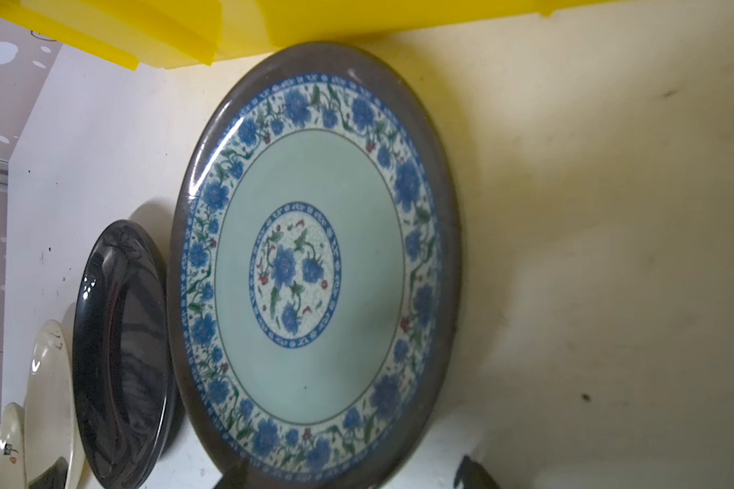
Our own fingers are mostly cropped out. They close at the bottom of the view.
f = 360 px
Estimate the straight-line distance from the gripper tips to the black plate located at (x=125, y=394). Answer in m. 0.208
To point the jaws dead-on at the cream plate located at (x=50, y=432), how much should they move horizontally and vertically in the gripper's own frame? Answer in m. left by 0.280; down by 0.187
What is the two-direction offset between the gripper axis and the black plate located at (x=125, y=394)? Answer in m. left by 0.148; down by 0.086
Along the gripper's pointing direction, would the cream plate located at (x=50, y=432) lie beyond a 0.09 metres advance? Yes
